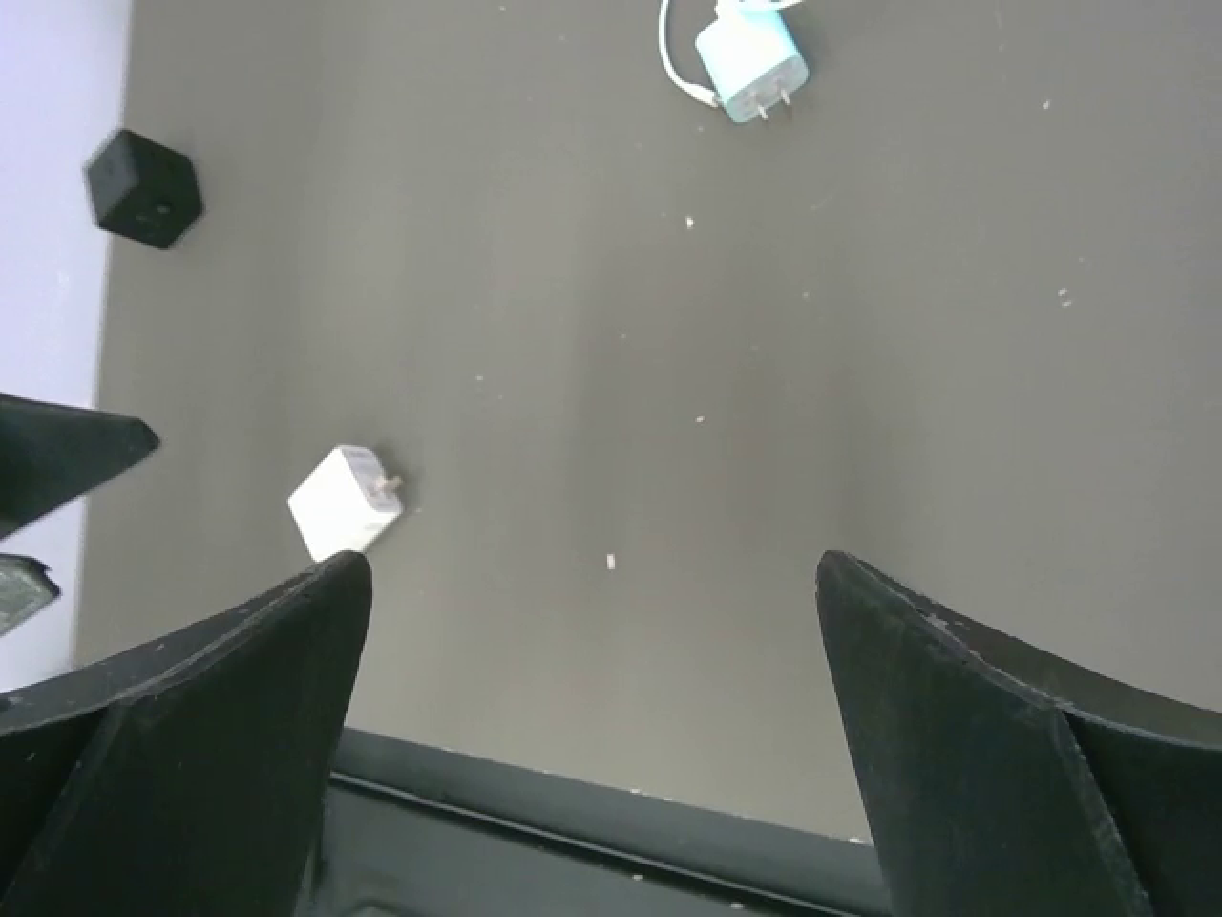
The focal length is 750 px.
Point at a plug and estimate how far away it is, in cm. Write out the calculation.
Location: (757, 67)
Endpoints: (712, 77), (789, 36)
Apparent size = √((789 - 712)² + (77 - 36)²) = 87 px
Physical size ≈ 4.1 cm
Depth = focal length · physical size / apparent size = 750 · 4.1 / 87 = 35.3 cm
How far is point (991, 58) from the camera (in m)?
0.335
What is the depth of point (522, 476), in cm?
43.9
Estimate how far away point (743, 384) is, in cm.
37.8
